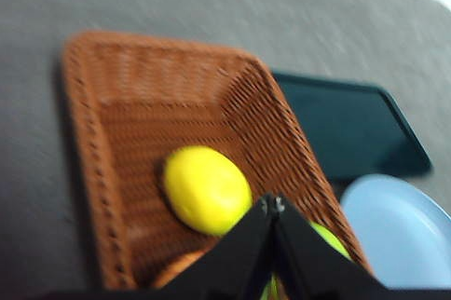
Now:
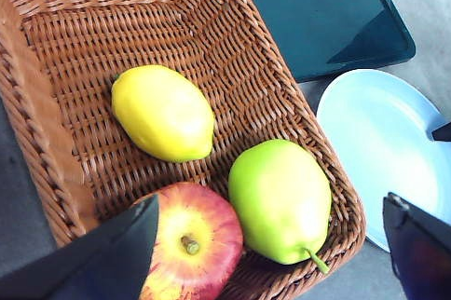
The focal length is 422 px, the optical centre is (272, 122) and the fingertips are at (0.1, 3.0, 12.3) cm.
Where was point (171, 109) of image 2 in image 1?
[217, 184]
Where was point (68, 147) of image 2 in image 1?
[120, 211]
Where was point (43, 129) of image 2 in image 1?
[111, 186]
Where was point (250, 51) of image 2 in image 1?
[285, 147]
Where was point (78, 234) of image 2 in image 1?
[125, 280]
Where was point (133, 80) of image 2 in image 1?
[187, 157]
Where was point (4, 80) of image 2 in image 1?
[86, 143]
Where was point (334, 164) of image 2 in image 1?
[358, 253]
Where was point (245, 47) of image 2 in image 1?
[281, 144]
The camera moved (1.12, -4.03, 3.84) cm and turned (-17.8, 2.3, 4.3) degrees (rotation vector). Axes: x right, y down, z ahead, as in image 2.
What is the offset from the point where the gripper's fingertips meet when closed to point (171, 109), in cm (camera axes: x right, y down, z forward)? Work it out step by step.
Same point in image 1: (217, 184)
Lens distortion: small
Without the rotation = (217, 184) rotated by (17.8, -2.3, -4.3) degrees = (199, 57)
Parallax in y = 57 - 109 = -52 px
Pixels from centre = 57 - 122 = -65 px
Depth = (focal length · move down - pixels from centre · move ahead) / parallax = (422 · (-4.03) - (-65) · 3.84) / (-52) = (-1700.66 - (-249.6)) / (-52) = -1451.06 / (-52) = 27.9 cm
Right of the camera = (x - centre x) · depth / focal length = (171 - 272) · 27.9 / 422 = -6.7 cm
Down from the camera = (y - centre y) · depth / focal length = (109 - 122) · 27.9 / 422 = -0.9 cm
Offset = (right, down, depth) - fingertips = (-6.7, -0.9, 27.9) - (0.1, 3.0, 12.3) = (-6.8, -3.9, 15.6) cm
Between the fingers? no
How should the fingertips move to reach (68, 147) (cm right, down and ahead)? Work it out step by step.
Same point in image 1: (120, 211)
Lens distortion: small
Without the rotation = (120, 211) rotated by (17.8, -2.3, -4.3) degrees = (106, 91)
Parallax in y = 91 - 147 = -56 px
Pixels from centre = 91 - 122 = -31 px
Depth = (focal length · move down - pixels from centre · move ahead) / parallax = (422 · (-4.03) - (-31) · 3.84) / (-56) = (-1700.66 - (-119.04)) / (-56) = -1581.62 / (-56) = 28.2 cm
Right of the camera = (x - centre x) · depth / focal length = (68 - 272) · 28.2 / 422 = -13.6 cm
Down from the camera = (y - centre y) · depth / focal length = (147 - 122) · 28.2 / 422 = 1.7 cm
Offset = (right, down, depth) - fingertips = (-13.6, 1.7, 28.2) - (0.1, 3.0, 12.3) = (-13.7, -1.3, 15.9) cm
Between the fingers? no
